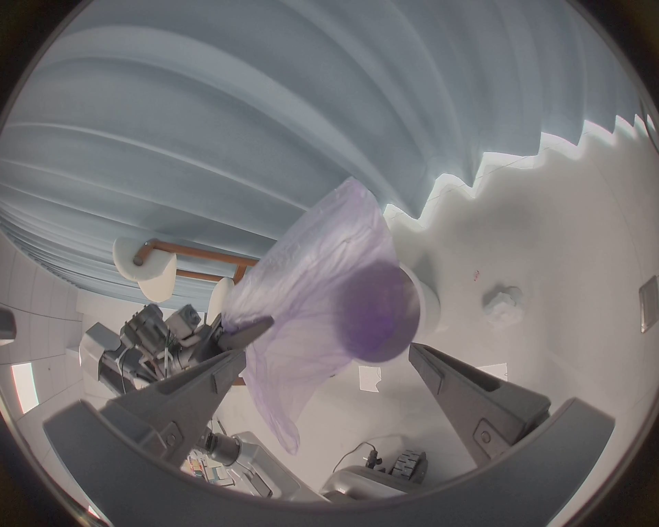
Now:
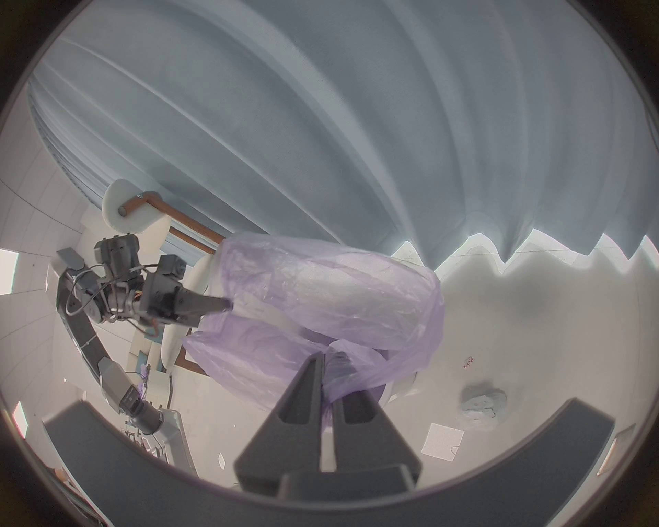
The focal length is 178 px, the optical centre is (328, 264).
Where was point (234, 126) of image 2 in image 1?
[223, 154]
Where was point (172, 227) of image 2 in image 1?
[178, 270]
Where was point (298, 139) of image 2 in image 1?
[279, 148]
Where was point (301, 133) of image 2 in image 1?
[280, 143]
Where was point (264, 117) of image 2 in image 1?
[246, 139]
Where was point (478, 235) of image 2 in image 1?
[443, 176]
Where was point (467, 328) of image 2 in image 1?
[464, 250]
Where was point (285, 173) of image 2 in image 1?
[276, 179]
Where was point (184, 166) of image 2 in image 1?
[180, 204]
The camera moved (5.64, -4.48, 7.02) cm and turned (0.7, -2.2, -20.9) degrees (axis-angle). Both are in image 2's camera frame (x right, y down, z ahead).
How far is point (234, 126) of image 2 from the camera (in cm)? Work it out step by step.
In image 1: (223, 154)
Lens distortion: too large to triangulate
Estimated depth: about 25.4 cm
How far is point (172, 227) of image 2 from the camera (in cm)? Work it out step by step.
In image 1: (178, 270)
Lens distortion: too large to triangulate
Estimated depth: about 57.7 cm
